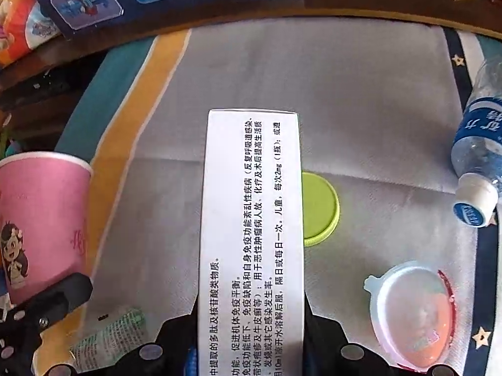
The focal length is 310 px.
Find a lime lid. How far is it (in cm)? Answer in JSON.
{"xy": [320, 208], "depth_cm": 21.3}
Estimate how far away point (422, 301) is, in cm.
17.5
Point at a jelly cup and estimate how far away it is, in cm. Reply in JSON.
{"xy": [414, 317], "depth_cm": 17.5}
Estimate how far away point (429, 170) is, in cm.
21.0
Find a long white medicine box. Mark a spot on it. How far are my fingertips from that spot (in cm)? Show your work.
Where the fingertips would meet: pixel (254, 303), depth ~ 12.9 cm
Long white medicine box: pixel (250, 297), depth ~ 8.9 cm
Forward = object depth - fingertip depth = 8.9 - 12.9 = -4.0 cm
Right of the fingertips ~ -0.1 cm
Down from the fingertips ~ -1.4 cm
Distance = sqrt(forward**2 + right**2 + down**2) = sqrt((-4.0)**2 + (-0.1)**2 + (-1.4)**2) = 4.2 cm
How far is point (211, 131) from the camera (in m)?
0.10
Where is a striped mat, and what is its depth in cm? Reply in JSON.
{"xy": [380, 98], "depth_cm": 24.2}
